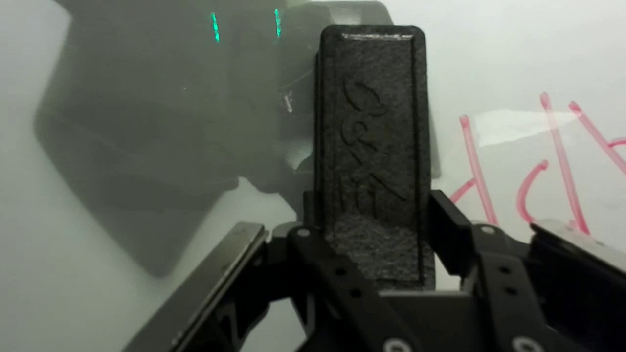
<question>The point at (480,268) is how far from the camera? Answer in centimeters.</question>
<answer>~9.8 cm</answer>
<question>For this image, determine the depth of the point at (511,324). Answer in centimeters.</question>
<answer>~7.5 cm</answer>
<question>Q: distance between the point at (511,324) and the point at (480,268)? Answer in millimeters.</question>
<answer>~24 mm</answer>
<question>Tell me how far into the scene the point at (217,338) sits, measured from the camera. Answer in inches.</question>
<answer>~3.2 in</answer>
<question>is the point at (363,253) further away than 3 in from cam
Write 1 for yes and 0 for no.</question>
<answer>1</answer>
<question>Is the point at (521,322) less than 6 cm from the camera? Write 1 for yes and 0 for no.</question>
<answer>0</answer>
